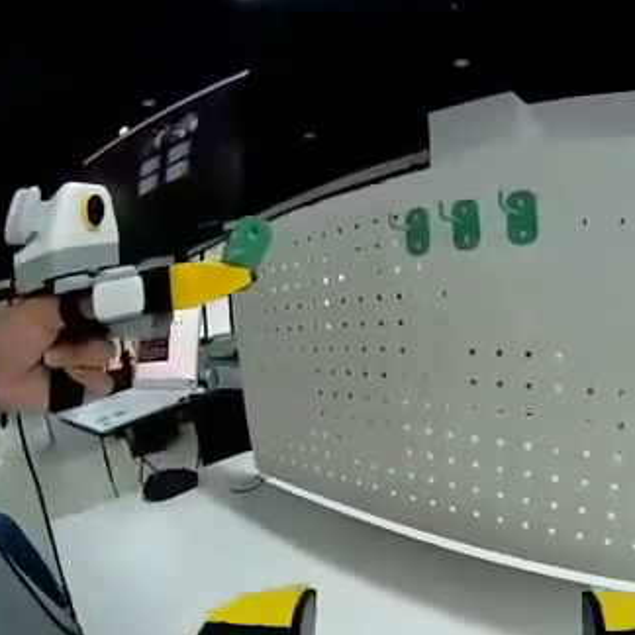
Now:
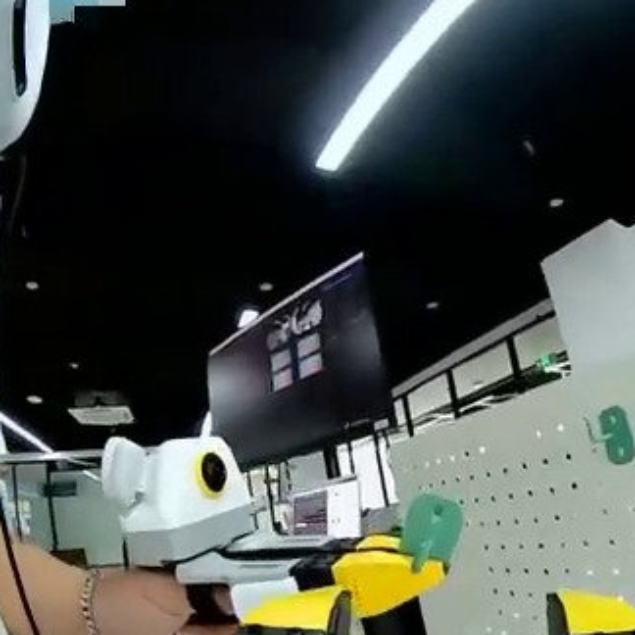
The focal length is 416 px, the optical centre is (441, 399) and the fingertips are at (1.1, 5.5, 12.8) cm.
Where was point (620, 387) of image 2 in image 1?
[428, 194]
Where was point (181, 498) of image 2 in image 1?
[67, 228]
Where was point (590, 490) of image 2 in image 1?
[390, 276]
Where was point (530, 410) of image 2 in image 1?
[351, 205]
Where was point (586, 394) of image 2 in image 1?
[399, 197]
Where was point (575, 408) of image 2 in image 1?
[388, 207]
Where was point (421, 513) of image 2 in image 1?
[242, 231]
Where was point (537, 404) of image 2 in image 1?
[358, 201]
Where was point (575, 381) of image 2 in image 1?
[393, 185]
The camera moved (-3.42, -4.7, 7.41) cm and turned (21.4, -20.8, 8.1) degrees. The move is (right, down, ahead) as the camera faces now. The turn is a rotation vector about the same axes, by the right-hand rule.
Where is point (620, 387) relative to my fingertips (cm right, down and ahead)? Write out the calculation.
Same point in image 1: (428, 194)
Lens distortion: too large to triangulate
Depth by eye ≈ 29.8 cm
Right of the camera ≈ 13.7 cm
Down from the camera ≈ -1.0 cm
From the fingertips = (right, down, depth) - fingertips = (13.7, -1.0, 29.8) - (1.1, 5.5, 12.8) = (12.6, -6.5, 17.0) cm
Between the fingers? no
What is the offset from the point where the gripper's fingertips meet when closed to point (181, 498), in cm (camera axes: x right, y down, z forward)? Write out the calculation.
Same point in image 1: (67, 228)
Lens distortion: too large to triangulate
Depth by eye ≈ 17.7 cm
Right of the camera ≈ -13.2 cm
Down from the camera ≈ 5.1 cm
From the fingertips = (right, down, depth) - fingertips = (-13.2, 5.1, 17.7) - (1.1, 5.5, 12.8) = (-14.3, -0.4, 4.9) cm
Between the fingers? no
